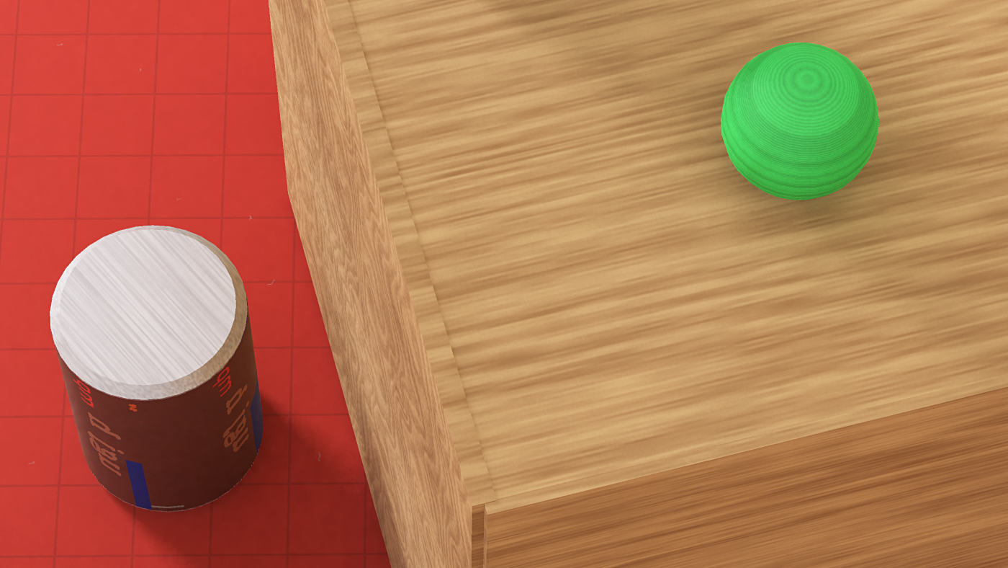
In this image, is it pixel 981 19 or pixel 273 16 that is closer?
pixel 981 19

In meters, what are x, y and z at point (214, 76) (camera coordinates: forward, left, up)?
(1.295, 0.126, 0.090)

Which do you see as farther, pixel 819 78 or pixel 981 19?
pixel 981 19

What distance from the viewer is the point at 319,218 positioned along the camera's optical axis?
3.733ft

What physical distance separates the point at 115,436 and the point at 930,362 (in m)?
0.381

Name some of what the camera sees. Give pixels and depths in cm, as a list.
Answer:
- can (159, 367): 110.5 cm

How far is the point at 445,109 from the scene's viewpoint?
35.94 inches

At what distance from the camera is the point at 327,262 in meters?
1.146

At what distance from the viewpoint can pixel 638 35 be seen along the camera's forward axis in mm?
927

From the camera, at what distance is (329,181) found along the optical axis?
1058 mm

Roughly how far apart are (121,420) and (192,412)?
0.027 m

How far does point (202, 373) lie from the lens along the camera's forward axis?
110.6 cm

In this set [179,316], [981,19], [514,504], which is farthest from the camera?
[179,316]

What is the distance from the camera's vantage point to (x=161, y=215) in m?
1.262

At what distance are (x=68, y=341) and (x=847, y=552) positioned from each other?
0.320 metres

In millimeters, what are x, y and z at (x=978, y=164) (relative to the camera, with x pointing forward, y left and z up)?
(906, -144, 36)

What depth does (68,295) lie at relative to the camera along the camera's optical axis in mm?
1119

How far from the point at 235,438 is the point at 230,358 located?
0.206 feet
